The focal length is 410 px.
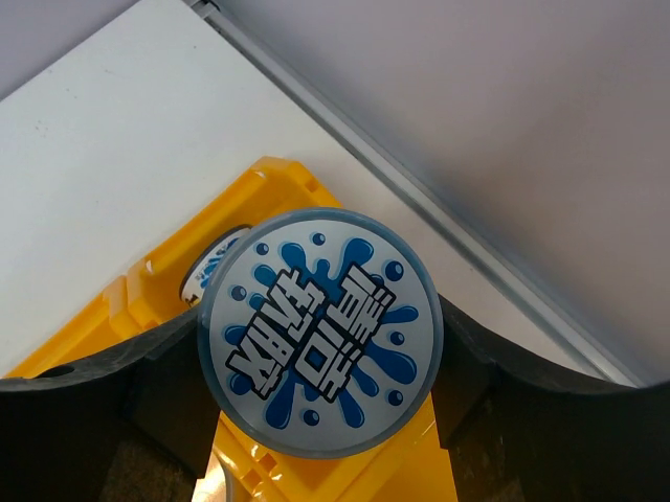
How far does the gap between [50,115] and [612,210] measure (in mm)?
400

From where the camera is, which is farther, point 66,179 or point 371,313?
point 66,179

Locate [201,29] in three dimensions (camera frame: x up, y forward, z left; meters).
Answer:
(0.185, 0.345, 0.121)

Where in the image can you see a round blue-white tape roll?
(319, 332)

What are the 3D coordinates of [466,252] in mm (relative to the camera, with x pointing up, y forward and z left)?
(-3, 316, -94)

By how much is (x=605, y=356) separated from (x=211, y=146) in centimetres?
34.0

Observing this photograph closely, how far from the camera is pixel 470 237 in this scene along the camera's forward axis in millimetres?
327

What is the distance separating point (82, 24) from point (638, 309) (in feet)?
1.548

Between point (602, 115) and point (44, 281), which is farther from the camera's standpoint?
point (44, 281)

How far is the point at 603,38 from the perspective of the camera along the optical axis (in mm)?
158

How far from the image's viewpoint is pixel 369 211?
1.014 ft

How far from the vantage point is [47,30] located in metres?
0.323

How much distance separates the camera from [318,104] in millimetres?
353

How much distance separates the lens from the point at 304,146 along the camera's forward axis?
0.321 m

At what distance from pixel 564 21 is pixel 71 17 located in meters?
0.363

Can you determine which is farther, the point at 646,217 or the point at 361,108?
the point at 361,108

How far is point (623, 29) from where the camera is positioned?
5.95 inches

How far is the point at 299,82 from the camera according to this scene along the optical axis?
370 mm
